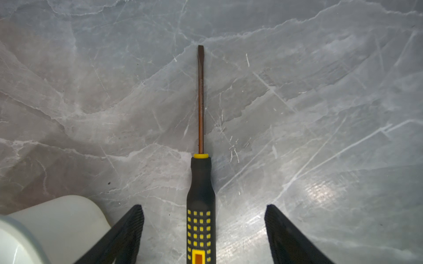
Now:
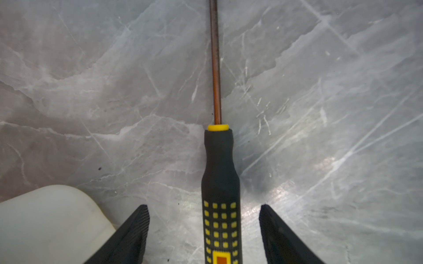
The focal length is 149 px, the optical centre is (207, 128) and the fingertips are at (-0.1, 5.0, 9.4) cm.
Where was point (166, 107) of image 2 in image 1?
[165, 138]
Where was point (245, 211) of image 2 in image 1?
[220, 222]
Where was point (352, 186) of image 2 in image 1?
[297, 203]
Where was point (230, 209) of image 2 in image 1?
[206, 216]
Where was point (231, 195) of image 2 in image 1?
[207, 205]
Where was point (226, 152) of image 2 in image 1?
[205, 174]
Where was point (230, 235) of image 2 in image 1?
[205, 237]
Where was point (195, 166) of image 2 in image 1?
[184, 184]
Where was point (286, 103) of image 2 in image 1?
[249, 140]
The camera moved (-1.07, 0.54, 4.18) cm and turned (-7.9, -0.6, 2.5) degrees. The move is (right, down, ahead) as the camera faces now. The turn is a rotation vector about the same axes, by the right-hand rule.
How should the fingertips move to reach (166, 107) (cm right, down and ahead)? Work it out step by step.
Same point in image 1: (165, 138)
Lens distortion: small, but non-square pixels can throw off triangulation
Depth by eye ≈ 11.0 cm
Right of the camera ≈ -3.0 cm
Down from the camera ≈ -1.4 cm
Offset = (right, down, depth) - fingertips = (-3.0, -1.4, 11.0) - (-0.1, 5.0, 9.4) = (-2.9, -6.4, 1.6) cm
If I closed now, would that point be between the fingertips? no
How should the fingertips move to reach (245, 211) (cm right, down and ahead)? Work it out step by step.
Same point in image 1: (220, 222)
Lens distortion: small
Corrected for the turn = (220, 222) rotated by (7.9, 0.6, -2.5) degrees = (224, 195)
Parallax in x = 224 - 245 = -21 px
Pixels from centre = 224 - 207 = 17 px
Depth = (focal length × move right - pixels from centre × move ahead) / parallax = (149 × (-1.07) - 17 × 4.18) / (-21) = (-159.43 - 71.06) / (-21) = -230.49 / (-21) = 11.0 cm
Right of the camera ≈ 2.8 cm
Down from the camera ≈ 5.8 cm
Offset = (right, down, depth) - fingertips = (2.8, 5.8, 11.0) - (-0.1, 5.0, 9.4) = (2.9, 0.8, 1.6) cm
If I closed now, would that point be between the fingertips? maybe
